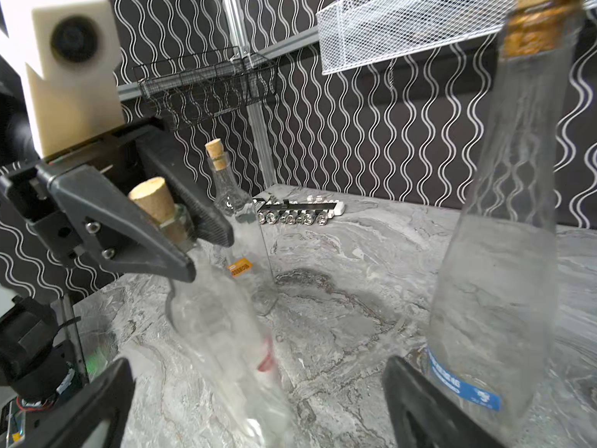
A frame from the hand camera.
In the tool frame, the up-or-down offset from the tool line to the blue label at (x=468, y=392) is 12 cm down.
To line up with the blue label at (x=468, y=392), the gripper must shift right.
Before approaching the cork at (x=214, y=146), the arm must first move 6 cm to the left and 2 cm up.
The lateral move that lines the hand up with the orange label at (x=242, y=265) is 3 cm to the left.
The forward offset of the orange label at (x=242, y=265) from the gripper's fingertips along the gripper's pointing direction is 27 cm.
Centering the tool tip on the tall corked bottle at (x=493, y=306) calls for a sideways translation of 16 cm to the right.
The fingertips would come level with the cork at (x=214, y=146) after a forward move of 28 cm.
